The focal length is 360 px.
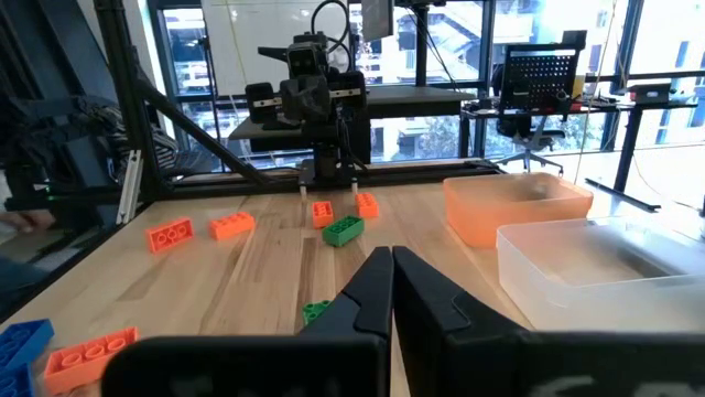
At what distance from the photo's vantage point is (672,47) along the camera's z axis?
12.144 feet

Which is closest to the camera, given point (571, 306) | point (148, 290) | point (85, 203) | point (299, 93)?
point (571, 306)

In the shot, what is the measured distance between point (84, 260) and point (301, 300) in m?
0.341

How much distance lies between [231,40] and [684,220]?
3787mm

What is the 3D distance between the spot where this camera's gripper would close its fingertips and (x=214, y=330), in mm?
313

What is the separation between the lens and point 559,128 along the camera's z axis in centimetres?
346.6

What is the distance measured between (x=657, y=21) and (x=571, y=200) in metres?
4.528

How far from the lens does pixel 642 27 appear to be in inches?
142.57

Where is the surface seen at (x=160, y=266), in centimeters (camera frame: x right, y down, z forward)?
(-27.0, 9.1, 47.8)

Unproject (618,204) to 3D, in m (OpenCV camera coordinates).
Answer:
(2.053, 0.045, 2.801)

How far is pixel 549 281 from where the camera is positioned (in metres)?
0.304

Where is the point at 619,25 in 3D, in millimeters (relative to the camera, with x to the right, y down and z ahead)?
(2646, -1760, 3590)

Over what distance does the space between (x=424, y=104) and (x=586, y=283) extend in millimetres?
806

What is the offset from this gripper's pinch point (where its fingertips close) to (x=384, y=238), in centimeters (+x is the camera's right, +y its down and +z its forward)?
(2.7, 4.1, 42.5)

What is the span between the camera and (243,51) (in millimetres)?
3068

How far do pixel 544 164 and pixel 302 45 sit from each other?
3608mm

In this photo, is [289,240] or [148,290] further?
[289,240]

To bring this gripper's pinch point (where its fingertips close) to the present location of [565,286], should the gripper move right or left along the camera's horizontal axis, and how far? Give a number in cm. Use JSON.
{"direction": "right", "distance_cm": 16.2}

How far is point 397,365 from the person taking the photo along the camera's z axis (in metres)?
0.309

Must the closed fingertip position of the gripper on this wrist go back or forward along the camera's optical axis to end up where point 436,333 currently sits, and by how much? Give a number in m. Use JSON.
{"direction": "back", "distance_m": 0.047}

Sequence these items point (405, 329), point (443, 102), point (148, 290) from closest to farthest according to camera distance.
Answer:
point (405, 329), point (148, 290), point (443, 102)

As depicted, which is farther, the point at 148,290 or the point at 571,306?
the point at 148,290

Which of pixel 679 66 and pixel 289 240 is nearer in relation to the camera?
pixel 289 240

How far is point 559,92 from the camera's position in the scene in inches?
87.69

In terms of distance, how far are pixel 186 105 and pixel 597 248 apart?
3.800 meters

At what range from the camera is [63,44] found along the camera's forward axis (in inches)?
84.75

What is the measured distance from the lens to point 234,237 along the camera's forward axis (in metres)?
0.555
